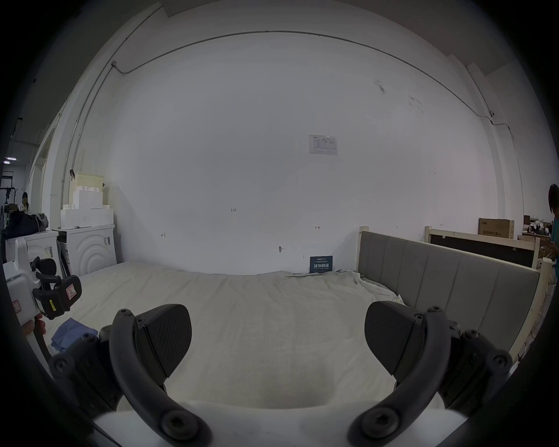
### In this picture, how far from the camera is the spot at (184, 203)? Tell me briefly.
Roughly 1.167 meters.

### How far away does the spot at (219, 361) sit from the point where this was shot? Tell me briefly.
Looks like 0.353 meters.

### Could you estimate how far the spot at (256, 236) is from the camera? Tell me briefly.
Approximately 1.191 meters.

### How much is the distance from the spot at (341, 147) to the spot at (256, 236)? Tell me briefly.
Around 0.967 meters.

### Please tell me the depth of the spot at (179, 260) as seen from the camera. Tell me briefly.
Approximately 1.186 meters.

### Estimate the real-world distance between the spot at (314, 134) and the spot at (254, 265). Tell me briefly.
About 1.118 meters apart.

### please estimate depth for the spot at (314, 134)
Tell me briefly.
That's 1.160 meters.

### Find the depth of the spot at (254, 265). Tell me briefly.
The depth is 1.199 meters.

